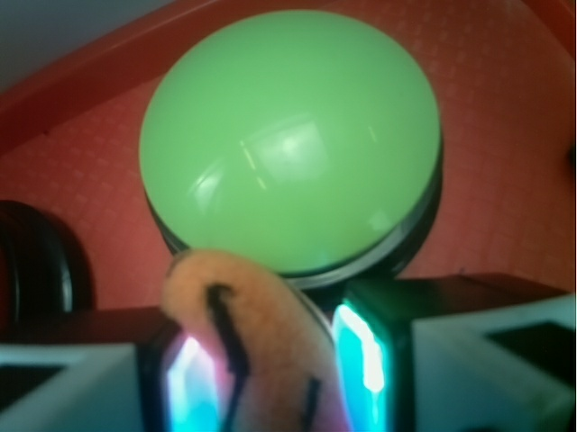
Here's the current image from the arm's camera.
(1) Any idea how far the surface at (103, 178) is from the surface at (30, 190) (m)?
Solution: My estimate is 0.033 m.
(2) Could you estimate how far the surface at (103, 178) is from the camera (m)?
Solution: The depth is 0.108 m.
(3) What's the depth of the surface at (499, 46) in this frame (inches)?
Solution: 4.2 in, roughly.
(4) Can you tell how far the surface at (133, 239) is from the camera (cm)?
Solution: Somewhere near 10.2 cm.
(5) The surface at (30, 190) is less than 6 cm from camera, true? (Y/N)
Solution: N
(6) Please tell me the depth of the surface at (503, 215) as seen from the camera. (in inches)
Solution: Around 3.6 in.
